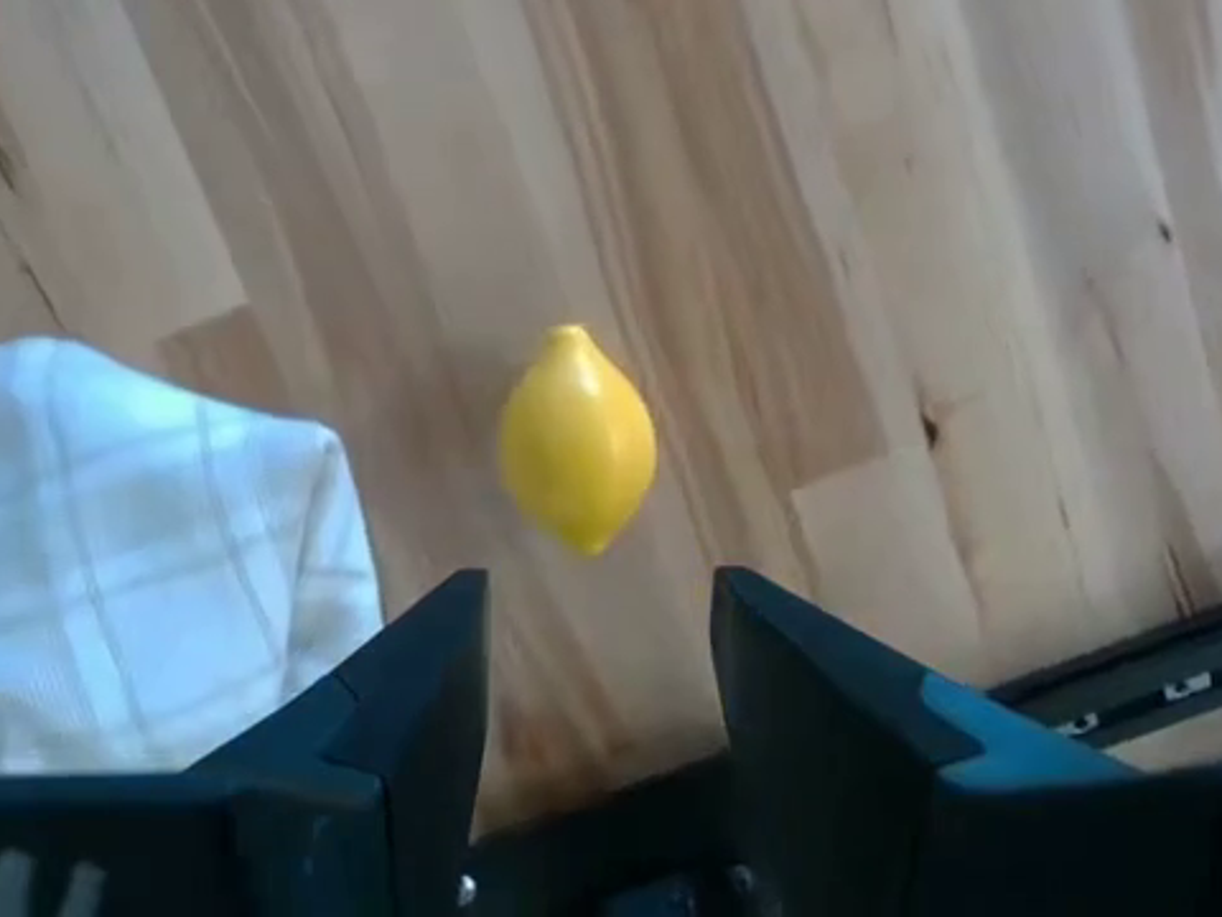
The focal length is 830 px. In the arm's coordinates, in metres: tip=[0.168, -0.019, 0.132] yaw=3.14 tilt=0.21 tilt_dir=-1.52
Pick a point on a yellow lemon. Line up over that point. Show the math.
Yellow lemon: at (576, 424)
Spot straight below the gripper: (570, 472)
Gap right in the picture ~ 0.001 m
Gap up in the picture ~ 0.013 m
Picture right, in the arm's axes = (cos(yaw), sin(yaw)) = (cos(3.14), sin(3.14)) = (-1.000, 0.002)
Picture up, in the arm's axes = (-sin(yaw), cos(yaw)) = (-0.002, -1.000)
Move = gap right * picture right + gap up * picture up = 0.001 * (-1.000, 0.002) + 0.013 * (-0.002, -1.000) = (-0.001, -0.013) m
New position = tip + move = (0.168, -0.019) + (-0.001, -0.013) = (0.167, -0.032) m
Distance to move = sqrt((-0.001)**2 + (-0.013)**2) = 0.013 m
Lined up before the move (within 0.02 m)? 0.013 < 0.02, so yes
